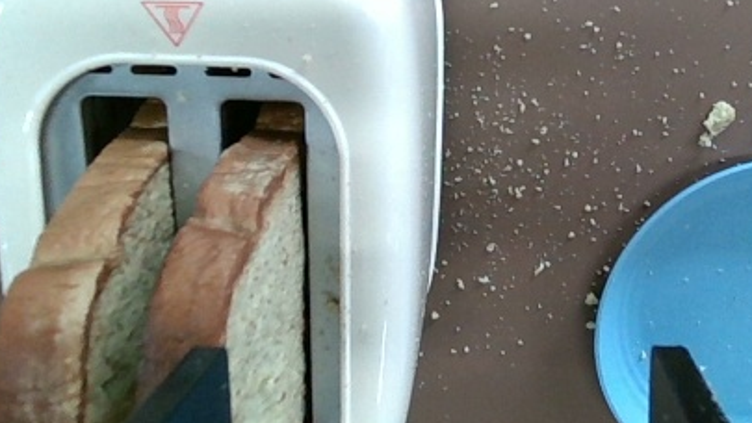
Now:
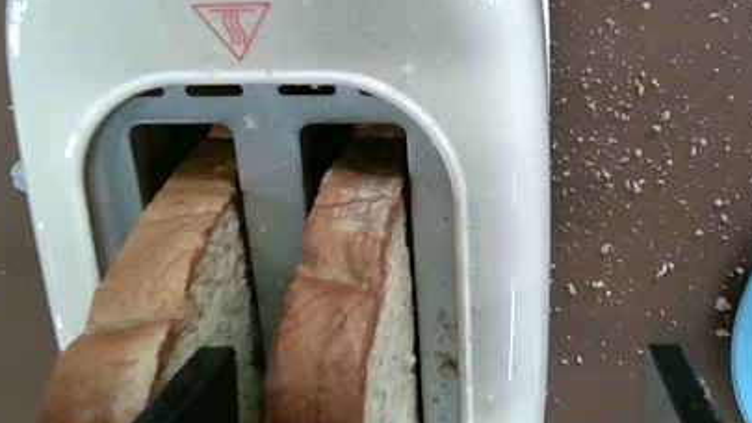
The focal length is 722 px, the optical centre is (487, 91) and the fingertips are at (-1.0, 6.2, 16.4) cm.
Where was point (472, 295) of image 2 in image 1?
[352, 240]
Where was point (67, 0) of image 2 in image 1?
out of view
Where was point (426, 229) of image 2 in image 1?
[317, 186]
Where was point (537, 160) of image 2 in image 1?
[411, 137]
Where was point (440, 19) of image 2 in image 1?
[334, 20]
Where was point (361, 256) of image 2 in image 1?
[242, 211]
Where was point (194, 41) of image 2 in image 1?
[140, 30]
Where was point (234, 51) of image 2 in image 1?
[172, 38]
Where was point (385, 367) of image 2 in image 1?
[256, 303]
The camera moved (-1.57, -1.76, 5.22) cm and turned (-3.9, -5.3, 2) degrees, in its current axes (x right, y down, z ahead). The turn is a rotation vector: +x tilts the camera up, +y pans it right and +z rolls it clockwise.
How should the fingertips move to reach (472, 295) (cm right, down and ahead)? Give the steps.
Same point in image 1: (352, 240)
Lens distortion: small
Corrected for the turn = (352, 240) rotated by (3.9, 5.3, -2) degrees = (426, 191)
Shift in y = 191 − 295 = -104 px
Pixels from centre = 191 − 91 = 100 px
Depth = (focal length × move down − pixels from centre × move ahead) / shift = (722 × (-1.76) − 100 × 5.22) / (-104) = (-1270.72 − 522) / (-104) = -1792.72 / (-104) = 17.2 cm
Right of the camera = (x − centre x) × depth / focal length = (472 − 487) × 17.2 / 722 = -0.4 cm
Down from the camera = (y − centre y) × depth / focal length = (295 − 91) × 17.2 / 722 = 4.9 cm
From the fingertips = (right, down, depth) − fingertips = (-0.4, 4.9, 17.2) − (-1.0, 6.2, 16.4) = (0.6, -1.3, 0.8) cm
Between the fingers? maybe
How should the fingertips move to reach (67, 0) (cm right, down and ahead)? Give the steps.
Same point in image 1: out of view, so can't triangulate
Depth by eye ≈ 15.6 cm
Right of the camera = (x − centre x) × depth / focal length = (67 − 487) × 15.6 / 722 = -9.1 cm
Down from the camera = (y − centre y) × depth / focal length = (0 − 91) × 15.6 / 722 = -2.0 cm
From the fingertips = (right, down, depth) − fingertips = (-9.1, -2.0, 15.6) − (-1.0, 6.2, 16.4) = (-8.1, -8.2, -0.8) cm
Between the fingers? no
